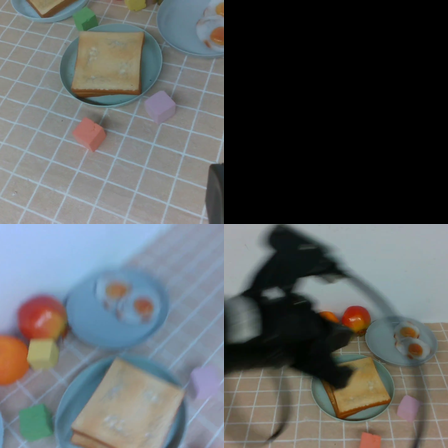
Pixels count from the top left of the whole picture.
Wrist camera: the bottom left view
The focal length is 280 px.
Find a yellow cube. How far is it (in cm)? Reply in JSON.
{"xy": [42, 353], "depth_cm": 43.6}
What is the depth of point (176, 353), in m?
0.50
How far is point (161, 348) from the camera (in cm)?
50.5
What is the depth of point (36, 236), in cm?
41.9
